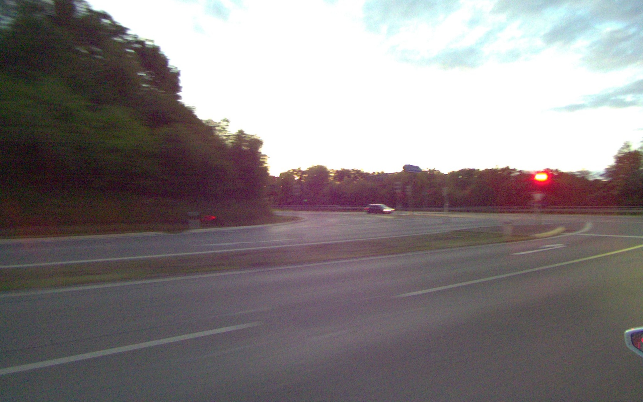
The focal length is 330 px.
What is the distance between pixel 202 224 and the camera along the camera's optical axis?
2272cm

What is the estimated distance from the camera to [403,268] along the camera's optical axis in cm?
858

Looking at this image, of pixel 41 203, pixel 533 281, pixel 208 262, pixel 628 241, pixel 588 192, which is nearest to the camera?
pixel 533 281

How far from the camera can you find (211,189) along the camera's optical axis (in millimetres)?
25370

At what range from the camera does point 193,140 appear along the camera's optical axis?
74.8 feet

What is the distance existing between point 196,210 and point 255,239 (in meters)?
9.64

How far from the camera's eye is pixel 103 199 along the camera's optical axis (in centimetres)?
1944

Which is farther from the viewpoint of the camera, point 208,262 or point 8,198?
point 8,198

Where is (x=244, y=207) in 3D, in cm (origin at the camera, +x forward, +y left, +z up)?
(2824, 681, -30)

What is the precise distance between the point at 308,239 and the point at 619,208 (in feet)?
180

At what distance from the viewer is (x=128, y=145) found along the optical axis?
810 inches

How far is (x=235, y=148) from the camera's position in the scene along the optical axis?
3092 cm

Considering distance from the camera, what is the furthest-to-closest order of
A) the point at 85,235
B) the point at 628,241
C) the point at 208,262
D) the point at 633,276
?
1. the point at 85,235
2. the point at 628,241
3. the point at 208,262
4. the point at 633,276

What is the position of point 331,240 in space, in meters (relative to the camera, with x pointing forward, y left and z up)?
(15.22, -0.33, -1.61)

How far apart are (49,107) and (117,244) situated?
42.8 feet

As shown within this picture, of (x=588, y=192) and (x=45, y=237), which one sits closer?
(x=45, y=237)

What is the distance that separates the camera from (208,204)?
24941 millimetres

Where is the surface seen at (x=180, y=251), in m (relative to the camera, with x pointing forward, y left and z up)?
(11.17, 4.86, -1.55)

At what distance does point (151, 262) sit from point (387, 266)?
653 cm

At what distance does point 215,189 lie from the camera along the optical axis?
2554cm

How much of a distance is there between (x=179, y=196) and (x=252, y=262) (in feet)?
51.5

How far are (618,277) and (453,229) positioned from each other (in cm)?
1497
